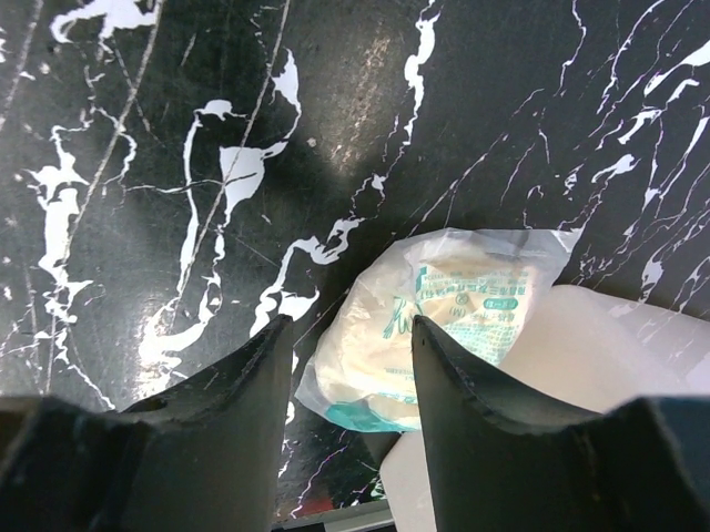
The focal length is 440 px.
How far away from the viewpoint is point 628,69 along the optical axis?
154 millimetres

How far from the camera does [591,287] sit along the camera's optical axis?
0.793ft

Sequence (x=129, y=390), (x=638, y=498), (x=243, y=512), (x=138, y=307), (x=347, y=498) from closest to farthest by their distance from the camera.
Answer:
(x=638, y=498) < (x=243, y=512) < (x=138, y=307) < (x=129, y=390) < (x=347, y=498)

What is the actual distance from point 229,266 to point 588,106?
0.142m

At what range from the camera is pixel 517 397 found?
0.253ft

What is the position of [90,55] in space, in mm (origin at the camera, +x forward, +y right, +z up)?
(99, -62, 50)

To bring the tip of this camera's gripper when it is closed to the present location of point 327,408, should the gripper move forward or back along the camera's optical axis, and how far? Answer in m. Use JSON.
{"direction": "forward", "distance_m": 0.031}

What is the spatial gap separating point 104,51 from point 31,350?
0.336ft

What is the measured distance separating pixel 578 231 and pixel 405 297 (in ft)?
0.340

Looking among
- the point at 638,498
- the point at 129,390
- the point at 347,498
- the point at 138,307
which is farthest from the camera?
the point at 347,498

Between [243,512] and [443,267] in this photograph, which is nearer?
[243,512]

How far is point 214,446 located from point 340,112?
98mm

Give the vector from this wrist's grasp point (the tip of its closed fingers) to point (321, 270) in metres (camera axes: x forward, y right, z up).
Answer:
(0.016, -0.013, 0.019)

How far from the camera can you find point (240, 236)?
143mm

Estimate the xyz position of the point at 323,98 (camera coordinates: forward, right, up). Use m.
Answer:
(0.124, -0.010, 0.049)

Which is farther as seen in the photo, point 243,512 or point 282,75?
point 282,75

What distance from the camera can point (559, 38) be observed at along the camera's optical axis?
137 mm

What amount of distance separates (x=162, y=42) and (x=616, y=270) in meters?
0.240

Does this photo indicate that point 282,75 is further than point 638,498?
Yes

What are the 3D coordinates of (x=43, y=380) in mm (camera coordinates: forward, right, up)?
(152, -112, -39)

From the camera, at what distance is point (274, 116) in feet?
0.401

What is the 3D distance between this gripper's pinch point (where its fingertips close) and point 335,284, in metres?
0.028

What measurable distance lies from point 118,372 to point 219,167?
0.302ft

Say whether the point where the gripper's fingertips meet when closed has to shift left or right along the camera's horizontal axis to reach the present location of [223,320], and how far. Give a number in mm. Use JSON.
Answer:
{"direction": "left", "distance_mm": 49}

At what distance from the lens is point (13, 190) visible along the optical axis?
0.111m

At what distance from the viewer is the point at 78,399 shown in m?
0.164

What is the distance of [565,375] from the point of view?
0.627 feet
